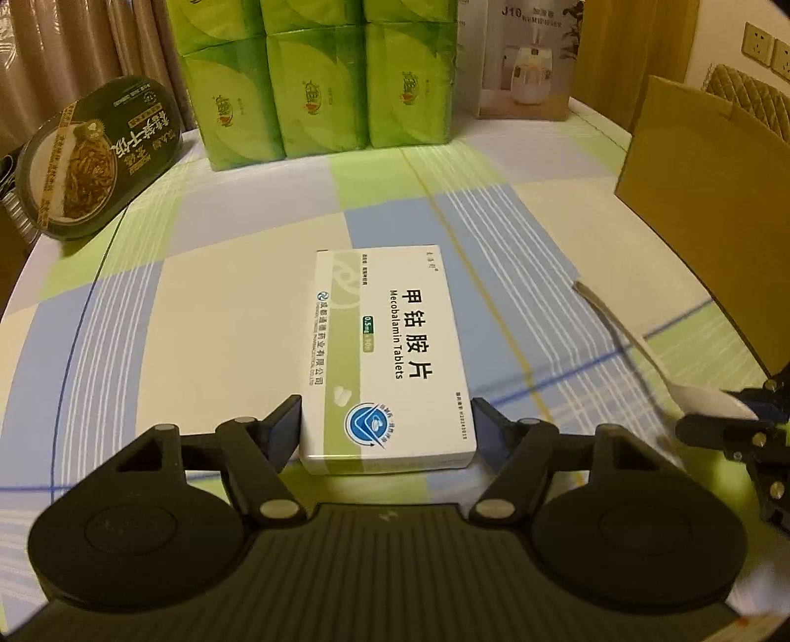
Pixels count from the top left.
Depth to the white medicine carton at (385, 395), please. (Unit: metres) Somewhere near 0.143 m.
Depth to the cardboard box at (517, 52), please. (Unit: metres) Somewhere near 0.319 m.
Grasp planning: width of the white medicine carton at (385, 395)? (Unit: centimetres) It measures about 6.5 cm.
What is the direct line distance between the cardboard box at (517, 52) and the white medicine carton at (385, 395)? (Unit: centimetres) Best guess: 39.9 cm.
